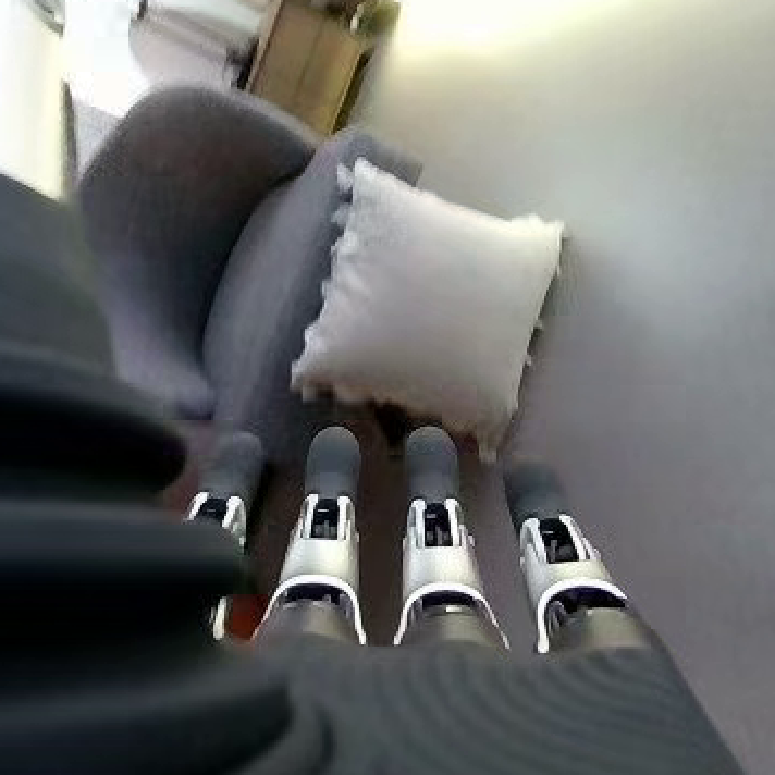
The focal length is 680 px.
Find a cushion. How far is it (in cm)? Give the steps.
Pixel: (423, 327)
Opposite edges: (331, 278), (529, 341)
Size in the image = sqrt((529 - 331)**2 + (341 - 278)**2) = 208 px
Physical size ~ 35.7 cm
Depth = focal length * physical size / size in the image = 680 * 35.7 / 208 = 116.7 cm
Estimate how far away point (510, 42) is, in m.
1.743
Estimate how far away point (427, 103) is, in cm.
204.0
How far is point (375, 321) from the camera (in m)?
1.124
